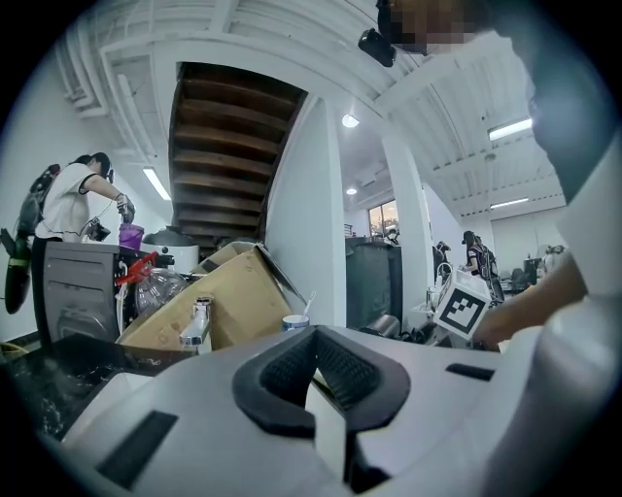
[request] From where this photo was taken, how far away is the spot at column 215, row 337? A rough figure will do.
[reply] 1 ft
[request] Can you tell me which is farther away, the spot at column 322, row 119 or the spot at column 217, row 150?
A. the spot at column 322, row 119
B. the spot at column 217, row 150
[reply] B
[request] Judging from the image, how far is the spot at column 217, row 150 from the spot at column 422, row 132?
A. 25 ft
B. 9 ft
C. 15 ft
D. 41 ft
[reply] B
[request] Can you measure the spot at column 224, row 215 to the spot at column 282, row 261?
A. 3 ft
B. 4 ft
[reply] B
